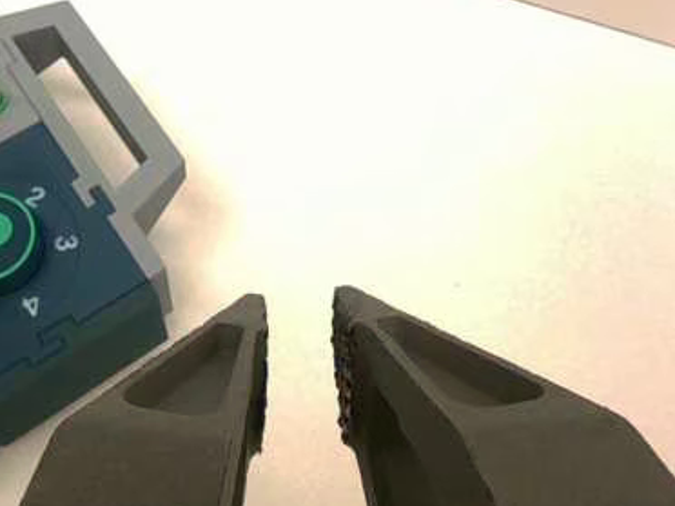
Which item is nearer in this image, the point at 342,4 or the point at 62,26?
the point at 62,26

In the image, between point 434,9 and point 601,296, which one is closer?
point 601,296

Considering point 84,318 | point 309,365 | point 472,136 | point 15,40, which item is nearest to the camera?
point 84,318

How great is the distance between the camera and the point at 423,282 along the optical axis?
0.453 m

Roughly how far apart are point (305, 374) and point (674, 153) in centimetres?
27.5

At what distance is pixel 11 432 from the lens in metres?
0.349

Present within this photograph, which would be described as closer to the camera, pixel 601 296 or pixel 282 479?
pixel 282 479

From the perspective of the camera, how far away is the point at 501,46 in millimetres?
518

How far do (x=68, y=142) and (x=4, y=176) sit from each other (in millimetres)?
34

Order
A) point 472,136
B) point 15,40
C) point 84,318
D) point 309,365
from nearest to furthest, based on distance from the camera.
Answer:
point 84,318 < point 15,40 < point 309,365 < point 472,136

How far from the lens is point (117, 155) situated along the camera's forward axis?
0.446m

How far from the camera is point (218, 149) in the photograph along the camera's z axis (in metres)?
0.464

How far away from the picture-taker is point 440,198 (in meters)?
0.473

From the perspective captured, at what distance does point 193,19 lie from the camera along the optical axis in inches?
19.46

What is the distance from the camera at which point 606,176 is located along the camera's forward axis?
0.494 m

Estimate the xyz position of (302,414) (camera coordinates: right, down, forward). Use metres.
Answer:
(-0.020, 0.085, 0.417)

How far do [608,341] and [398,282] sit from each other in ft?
0.399

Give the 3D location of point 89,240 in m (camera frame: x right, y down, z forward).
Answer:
(-0.113, -0.006, 0.343)

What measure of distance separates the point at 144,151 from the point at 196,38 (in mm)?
156

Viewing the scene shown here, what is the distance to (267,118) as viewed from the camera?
47.6 centimetres

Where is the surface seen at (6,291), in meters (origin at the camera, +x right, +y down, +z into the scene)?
(-0.144, 0.017, 0.325)

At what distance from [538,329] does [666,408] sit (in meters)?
0.078

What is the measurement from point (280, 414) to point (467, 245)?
0.483 ft
